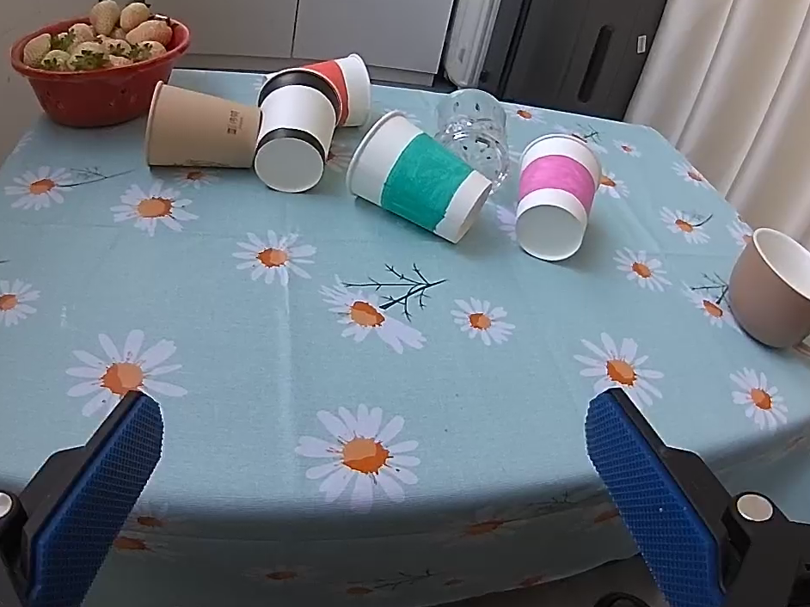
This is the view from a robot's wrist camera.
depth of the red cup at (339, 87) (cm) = 47.2
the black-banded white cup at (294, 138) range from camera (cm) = 38.5
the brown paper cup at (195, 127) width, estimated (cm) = 5.9
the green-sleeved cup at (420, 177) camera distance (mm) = 376
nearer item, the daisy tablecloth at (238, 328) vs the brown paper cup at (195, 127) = daisy tablecloth
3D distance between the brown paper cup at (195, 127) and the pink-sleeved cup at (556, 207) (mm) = 280
